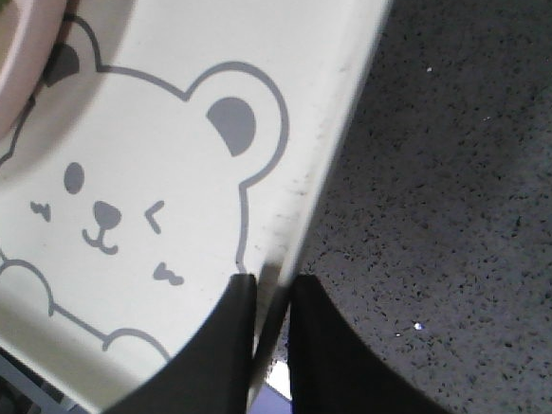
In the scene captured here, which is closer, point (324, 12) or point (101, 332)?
point (324, 12)

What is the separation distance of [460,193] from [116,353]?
0.168 meters

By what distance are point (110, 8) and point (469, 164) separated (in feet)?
0.566

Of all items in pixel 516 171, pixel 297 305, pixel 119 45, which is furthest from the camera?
pixel 516 171

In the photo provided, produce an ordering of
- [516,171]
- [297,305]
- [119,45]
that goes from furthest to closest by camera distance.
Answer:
[516,171] > [119,45] > [297,305]

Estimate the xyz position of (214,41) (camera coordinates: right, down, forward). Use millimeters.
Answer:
(-19, -52, 144)

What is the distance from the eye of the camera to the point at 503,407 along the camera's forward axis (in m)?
0.210

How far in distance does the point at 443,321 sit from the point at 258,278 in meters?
0.122

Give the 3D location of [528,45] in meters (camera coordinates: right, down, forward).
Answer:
(0.123, -0.079, 0.226)

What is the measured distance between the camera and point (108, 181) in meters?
0.166

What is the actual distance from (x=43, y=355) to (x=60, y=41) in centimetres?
11.1

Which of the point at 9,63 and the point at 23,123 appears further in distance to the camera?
the point at 23,123

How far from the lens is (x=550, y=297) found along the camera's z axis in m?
0.209

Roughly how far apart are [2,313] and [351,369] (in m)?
0.159

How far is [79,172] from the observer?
6.71 inches

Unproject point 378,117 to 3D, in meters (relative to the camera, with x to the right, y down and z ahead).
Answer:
(0.055, -0.047, 0.247)

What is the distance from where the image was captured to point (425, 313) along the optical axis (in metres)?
0.226

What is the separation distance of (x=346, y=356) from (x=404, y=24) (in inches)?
8.57

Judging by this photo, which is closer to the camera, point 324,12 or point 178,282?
point 324,12

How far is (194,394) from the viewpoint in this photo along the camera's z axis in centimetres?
6.7

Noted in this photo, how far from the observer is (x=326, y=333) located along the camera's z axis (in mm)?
88

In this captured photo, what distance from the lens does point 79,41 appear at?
0.155 metres

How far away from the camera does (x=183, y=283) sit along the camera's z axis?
153mm
